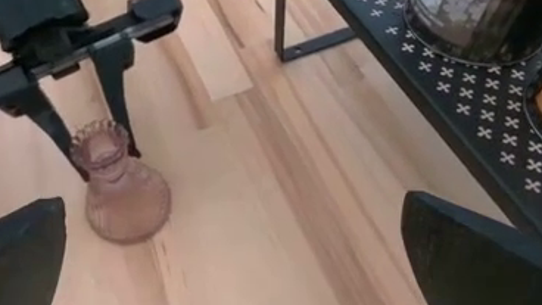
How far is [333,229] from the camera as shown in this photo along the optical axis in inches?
14.65

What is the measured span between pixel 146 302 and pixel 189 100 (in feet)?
0.60

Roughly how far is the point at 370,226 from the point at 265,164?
0.09 meters

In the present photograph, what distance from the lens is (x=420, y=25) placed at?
281 millimetres

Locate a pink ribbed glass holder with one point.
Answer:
(117, 190)

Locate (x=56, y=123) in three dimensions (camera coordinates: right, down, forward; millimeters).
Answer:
(-142, -19, 300)

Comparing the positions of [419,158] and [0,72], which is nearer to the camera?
[0,72]

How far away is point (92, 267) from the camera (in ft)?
1.14

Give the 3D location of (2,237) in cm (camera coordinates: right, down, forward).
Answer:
(-4.5, 1.5, 7.5)

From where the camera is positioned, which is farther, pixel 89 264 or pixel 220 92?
pixel 220 92

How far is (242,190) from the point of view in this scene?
15.20 inches

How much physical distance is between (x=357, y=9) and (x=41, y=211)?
0.26 metres

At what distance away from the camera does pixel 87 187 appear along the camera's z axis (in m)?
0.38

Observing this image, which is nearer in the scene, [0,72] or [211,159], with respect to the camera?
[0,72]

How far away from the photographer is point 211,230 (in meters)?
0.37

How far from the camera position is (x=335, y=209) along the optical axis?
380 mm

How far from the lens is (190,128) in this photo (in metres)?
0.42

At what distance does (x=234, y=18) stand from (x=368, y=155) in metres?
0.20
